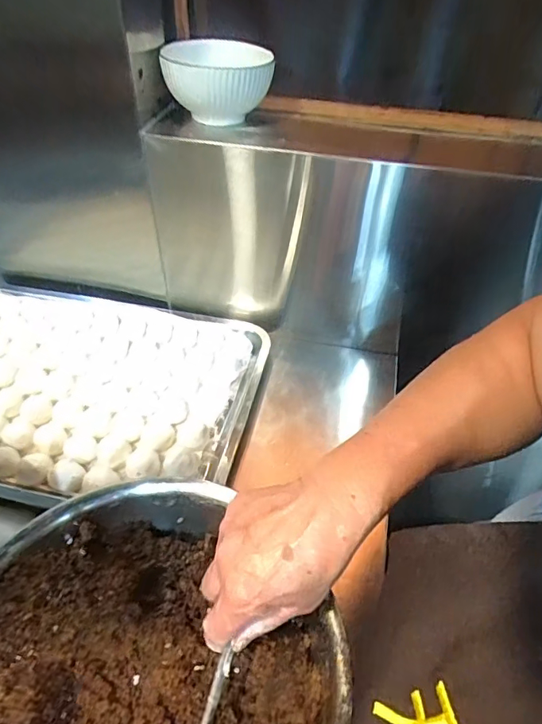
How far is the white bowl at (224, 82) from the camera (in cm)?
50.8
